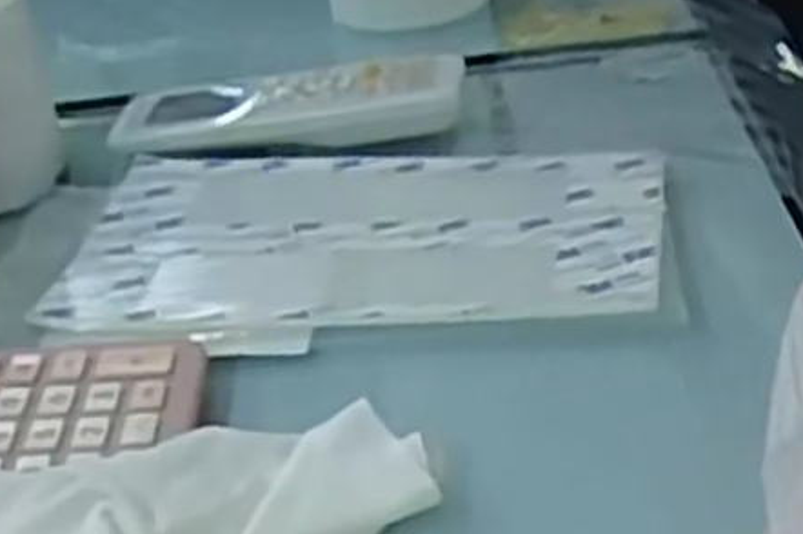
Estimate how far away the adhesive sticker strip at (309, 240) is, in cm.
55.7
